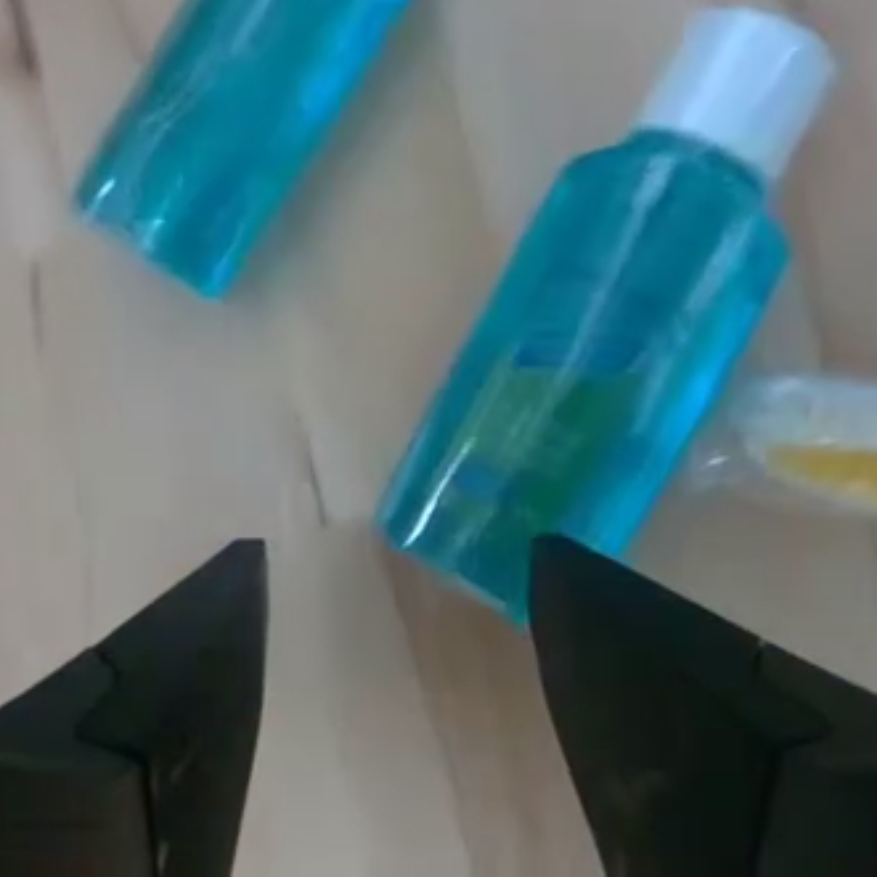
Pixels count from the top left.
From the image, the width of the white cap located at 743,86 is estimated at 2 cm.
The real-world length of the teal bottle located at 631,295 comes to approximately 9 cm.
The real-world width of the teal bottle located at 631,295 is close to 3 cm.
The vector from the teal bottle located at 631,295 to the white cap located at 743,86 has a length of 3 cm.
